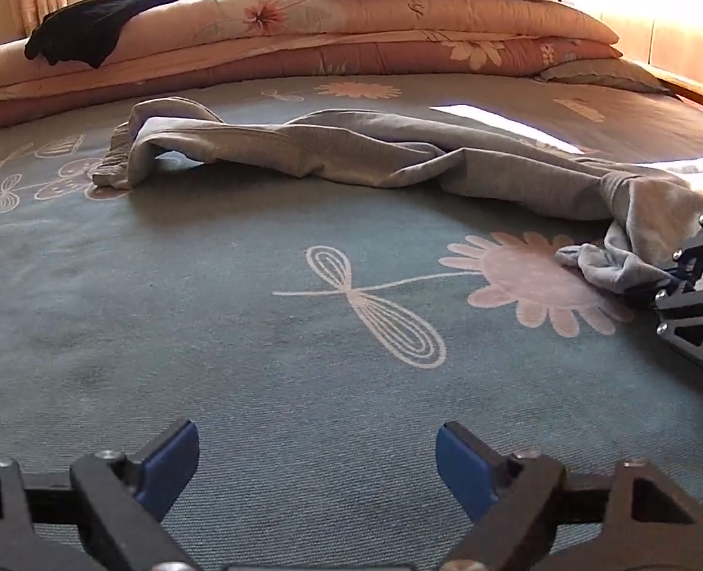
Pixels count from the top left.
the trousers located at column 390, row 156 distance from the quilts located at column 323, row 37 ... 24.9 in.
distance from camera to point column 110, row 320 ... 11.4 in.
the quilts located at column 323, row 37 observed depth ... 37.5 in.
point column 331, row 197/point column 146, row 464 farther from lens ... Point column 331, row 197.
